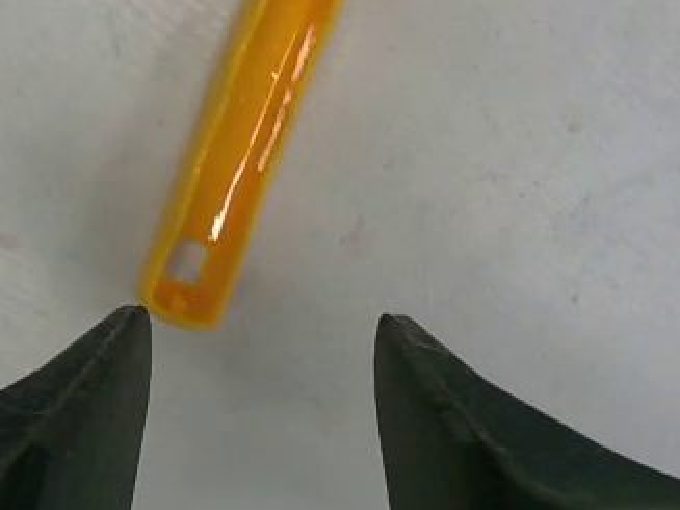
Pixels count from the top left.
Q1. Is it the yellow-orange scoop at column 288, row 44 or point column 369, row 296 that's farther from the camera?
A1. point column 369, row 296

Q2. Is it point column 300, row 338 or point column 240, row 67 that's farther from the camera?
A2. point column 300, row 338

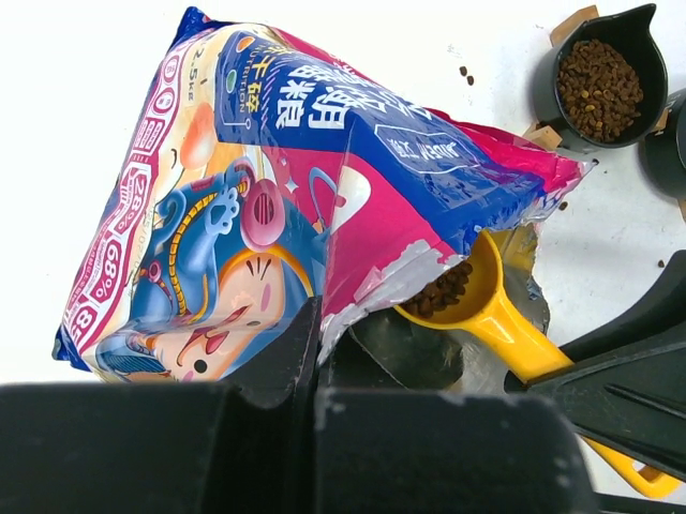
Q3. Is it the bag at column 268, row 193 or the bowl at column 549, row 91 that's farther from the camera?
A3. bowl

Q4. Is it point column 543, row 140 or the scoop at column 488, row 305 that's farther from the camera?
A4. point column 543, row 140

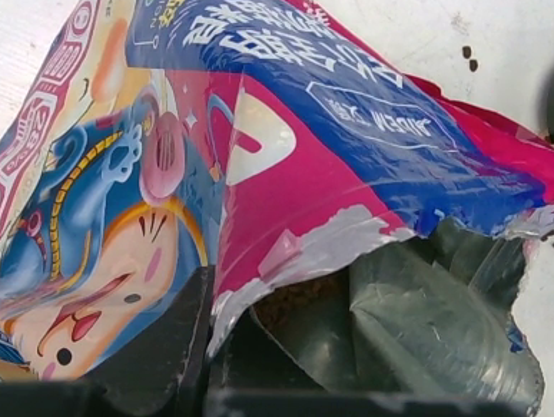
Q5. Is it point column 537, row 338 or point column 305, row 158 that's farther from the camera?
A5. point column 537, row 338

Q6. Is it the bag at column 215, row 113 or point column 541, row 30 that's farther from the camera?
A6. point column 541, row 30

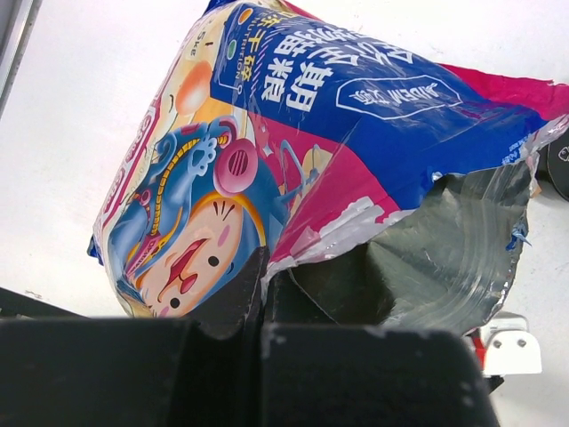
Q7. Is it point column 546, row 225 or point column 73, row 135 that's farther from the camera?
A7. point column 546, row 225

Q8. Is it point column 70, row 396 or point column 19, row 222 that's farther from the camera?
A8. point column 19, row 222

